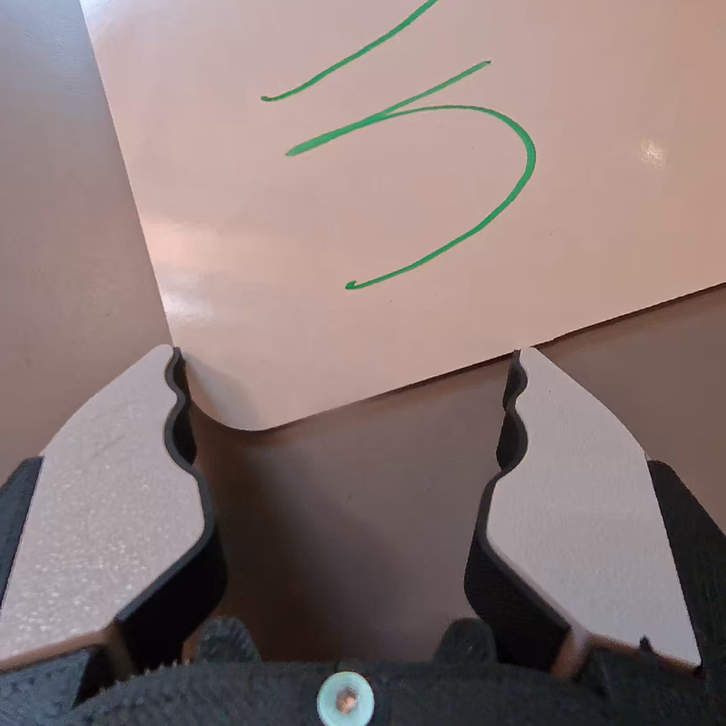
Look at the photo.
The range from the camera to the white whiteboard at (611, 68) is 158 millimeters.
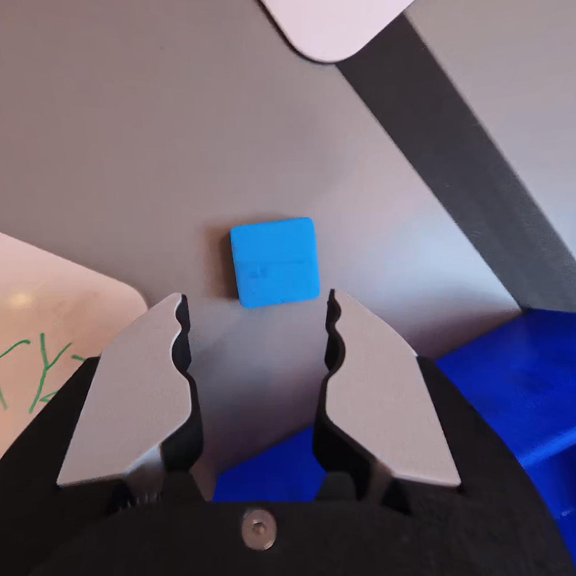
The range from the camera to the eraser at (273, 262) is 187 millimeters.
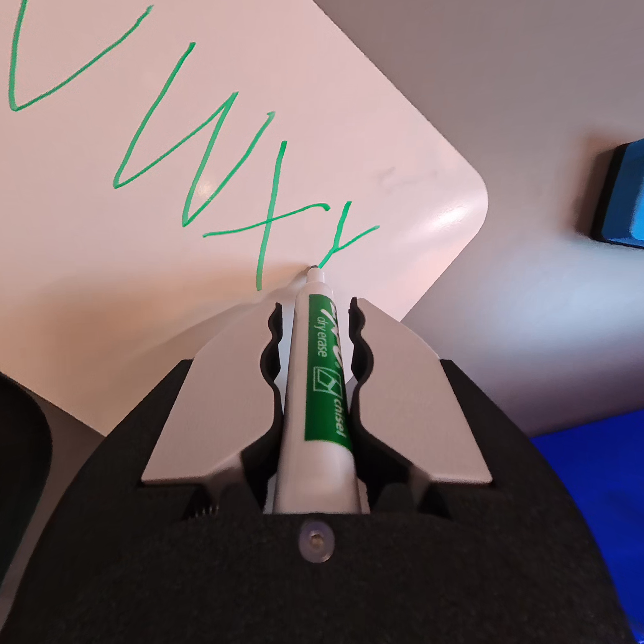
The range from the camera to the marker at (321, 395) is 79 millimeters.
